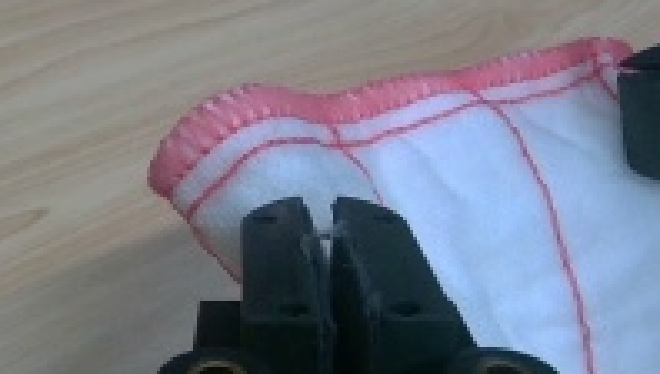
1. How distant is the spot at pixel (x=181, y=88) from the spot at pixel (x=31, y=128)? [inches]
2.0 in
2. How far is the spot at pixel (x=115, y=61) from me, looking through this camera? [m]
0.244 m
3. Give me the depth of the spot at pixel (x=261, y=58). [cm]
26.1 cm
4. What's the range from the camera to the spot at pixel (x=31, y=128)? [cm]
21.7 cm
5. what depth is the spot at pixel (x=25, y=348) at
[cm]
17.2 cm
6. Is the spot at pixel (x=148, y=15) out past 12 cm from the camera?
yes
